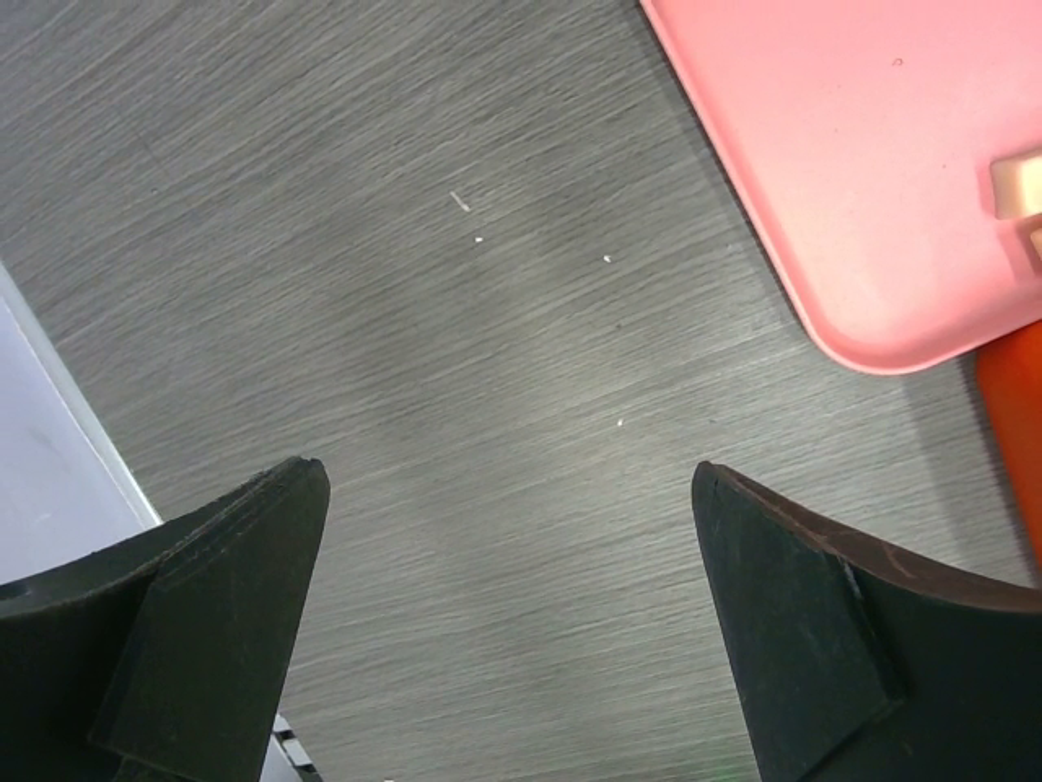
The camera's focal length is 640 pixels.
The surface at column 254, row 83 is 0.0 centimetres above the table.
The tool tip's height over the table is 14.0 centimetres.
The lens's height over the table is 27.2 centimetres.
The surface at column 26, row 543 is 2.4 centimetres above the table.
